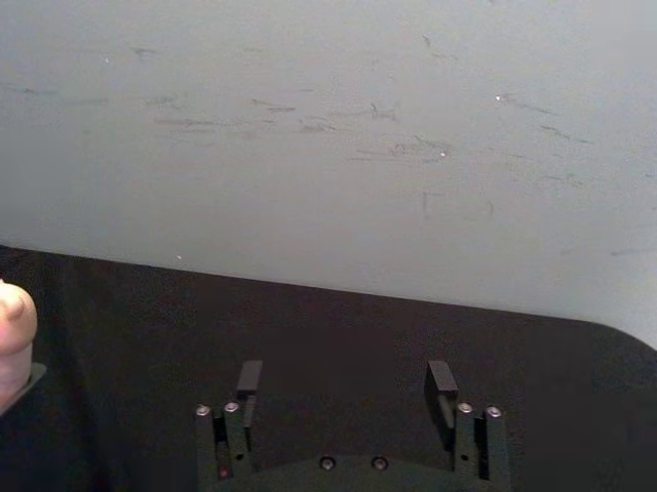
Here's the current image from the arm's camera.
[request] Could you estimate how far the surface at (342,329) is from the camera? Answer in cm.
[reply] 36.8
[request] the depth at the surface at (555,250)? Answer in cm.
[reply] 39.0
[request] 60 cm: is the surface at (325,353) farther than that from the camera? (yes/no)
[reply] no
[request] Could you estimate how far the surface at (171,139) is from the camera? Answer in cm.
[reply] 38.7
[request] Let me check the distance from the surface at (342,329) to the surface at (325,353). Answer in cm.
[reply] 3.4
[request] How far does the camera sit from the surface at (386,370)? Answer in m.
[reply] 0.328
